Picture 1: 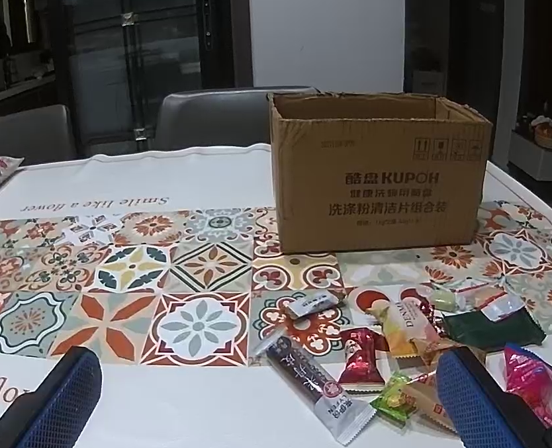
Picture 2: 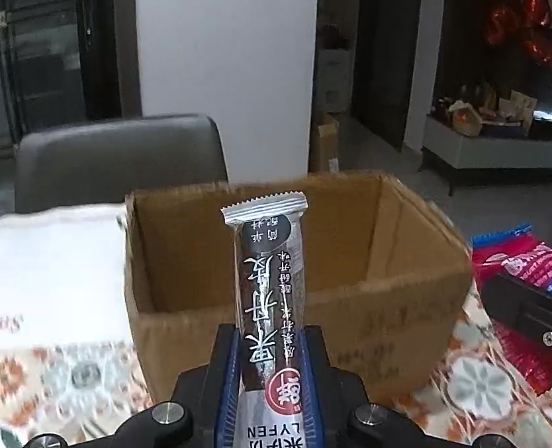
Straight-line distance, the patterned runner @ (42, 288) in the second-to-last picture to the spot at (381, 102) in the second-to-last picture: 472 millimeters.
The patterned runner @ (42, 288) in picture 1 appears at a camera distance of 396 millimeters.
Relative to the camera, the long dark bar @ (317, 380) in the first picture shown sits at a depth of 268 millimeters.
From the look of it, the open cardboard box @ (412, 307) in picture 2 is 248 millimeters from the camera.
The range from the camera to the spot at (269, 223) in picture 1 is 517 millimeters.
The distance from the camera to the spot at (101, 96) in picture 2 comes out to 1272 millimeters.
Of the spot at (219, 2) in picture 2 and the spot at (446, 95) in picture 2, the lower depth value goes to the spot at (219, 2) in picture 2.
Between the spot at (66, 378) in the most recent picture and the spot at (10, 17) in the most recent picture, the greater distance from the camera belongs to the spot at (10, 17) in the most recent picture.
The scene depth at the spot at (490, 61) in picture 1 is 2587 millimeters.
